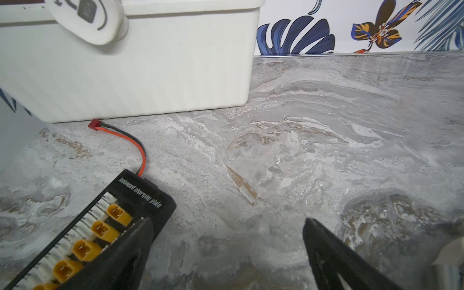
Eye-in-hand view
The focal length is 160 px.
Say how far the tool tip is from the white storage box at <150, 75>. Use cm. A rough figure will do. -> Distance is 19cm.
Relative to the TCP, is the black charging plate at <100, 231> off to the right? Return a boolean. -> false
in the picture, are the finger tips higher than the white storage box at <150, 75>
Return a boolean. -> False.
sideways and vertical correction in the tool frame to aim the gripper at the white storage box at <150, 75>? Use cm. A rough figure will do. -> Move 10cm left and 6cm up.
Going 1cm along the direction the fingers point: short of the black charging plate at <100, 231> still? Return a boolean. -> true
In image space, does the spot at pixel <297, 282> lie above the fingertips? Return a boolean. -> False.
